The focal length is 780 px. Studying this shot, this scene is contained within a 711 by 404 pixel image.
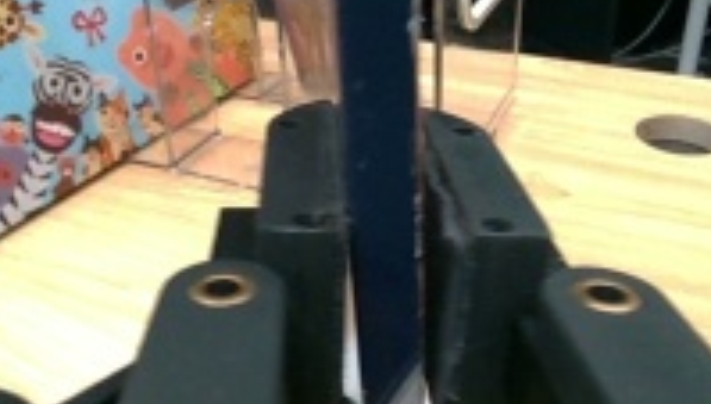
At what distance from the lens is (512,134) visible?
18.55 inches

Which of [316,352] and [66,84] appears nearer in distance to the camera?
[316,352]

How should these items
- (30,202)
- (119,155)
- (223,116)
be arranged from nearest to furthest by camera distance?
(30,202) < (119,155) < (223,116)

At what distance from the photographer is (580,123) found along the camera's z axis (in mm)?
481

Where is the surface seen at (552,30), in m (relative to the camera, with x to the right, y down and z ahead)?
(0.466, -0.410, 1.857)

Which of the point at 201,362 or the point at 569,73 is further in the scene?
the point at 569,73

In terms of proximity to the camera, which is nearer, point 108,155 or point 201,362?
point 201,362

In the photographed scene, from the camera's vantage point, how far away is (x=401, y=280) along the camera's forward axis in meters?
0.078

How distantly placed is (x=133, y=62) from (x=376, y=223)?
40.7 cm

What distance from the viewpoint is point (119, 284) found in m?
0.364

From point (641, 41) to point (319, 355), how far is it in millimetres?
2092

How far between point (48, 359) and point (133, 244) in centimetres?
8.1

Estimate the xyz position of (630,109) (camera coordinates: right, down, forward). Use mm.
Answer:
(171, -59, 493)

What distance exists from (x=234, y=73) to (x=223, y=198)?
128 mm

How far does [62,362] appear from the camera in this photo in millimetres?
322

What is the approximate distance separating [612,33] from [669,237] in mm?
1394

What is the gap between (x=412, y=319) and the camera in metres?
0.080

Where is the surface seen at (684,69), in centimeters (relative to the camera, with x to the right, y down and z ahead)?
(75.3, -30.6, 181.4)

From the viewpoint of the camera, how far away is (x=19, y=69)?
386 mm

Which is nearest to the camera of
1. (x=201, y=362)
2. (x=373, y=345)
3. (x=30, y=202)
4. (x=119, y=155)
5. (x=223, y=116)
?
(x=201, y=362)

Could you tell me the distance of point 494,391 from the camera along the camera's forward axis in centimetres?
8.2

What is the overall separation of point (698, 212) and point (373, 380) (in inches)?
14.08

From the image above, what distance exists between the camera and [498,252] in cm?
7.6
